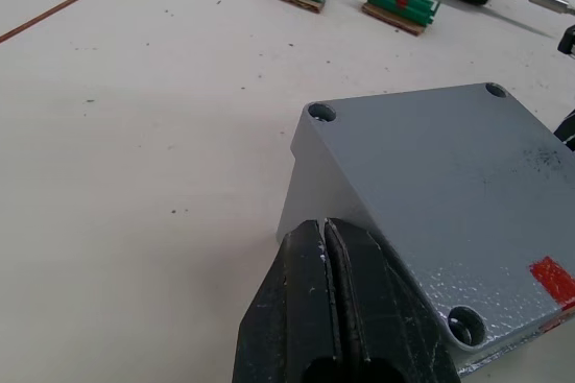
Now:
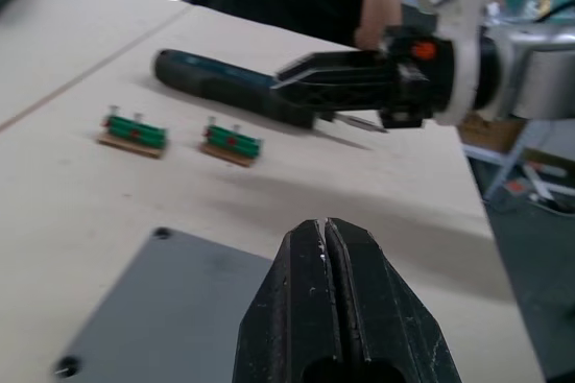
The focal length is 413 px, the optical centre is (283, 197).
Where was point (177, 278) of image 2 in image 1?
[435, 113]
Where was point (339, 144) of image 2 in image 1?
[516, 27]
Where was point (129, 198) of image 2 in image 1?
[294, 50]
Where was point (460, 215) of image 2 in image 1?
out of view
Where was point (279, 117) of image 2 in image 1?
out of view
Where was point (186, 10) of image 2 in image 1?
out of view
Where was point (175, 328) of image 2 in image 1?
[455, 167]
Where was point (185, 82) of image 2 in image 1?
out of view
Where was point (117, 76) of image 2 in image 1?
out of view
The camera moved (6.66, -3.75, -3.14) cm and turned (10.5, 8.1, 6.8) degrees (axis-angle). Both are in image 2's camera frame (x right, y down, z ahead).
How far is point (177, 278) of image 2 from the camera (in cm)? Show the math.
Same point in image 1: (435, 113)
Lens distortion: small
Corrected for the turn = (435, 113) rotated by (-10.5, -8.1, -6.8) degrees = (363, 179)
Disparity in x = 363 - 177 = 186 px
Pixels from centre = 363 - 283 = 80 px
Depth = (focal length × move right - pixels from centre × move ahead) / disparity = (413 × 6.66 - 80 × (-3.14)) / 186 = (2750.58 - (-251.2)) / 186 = 3001.78 / 186 = 16.1 cm
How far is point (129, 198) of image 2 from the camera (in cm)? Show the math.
Same point in image 1: (294, 50)
Lens distortion: small
Corrected for the turn = (294, 50) rotated by (-10.5, -8.1, -6.8) degrees = (224, 133)
Disparity in x = 224 - 129 = 95 px
Pixels from centre = 224 - 283 = -59 px
Depth = (focal length × move right - pixels from centre × move ahead) / disparity = (413 × 6.66 - (-59) × (-3.14)) / 95 = (2750.58 - 185.26) / 95 = 2565.32 / 95 = 27.0 cm
